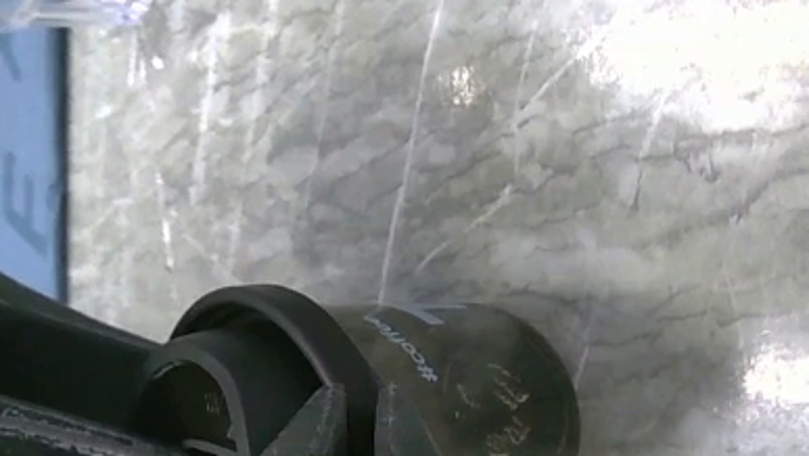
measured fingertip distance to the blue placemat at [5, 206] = 14.6in
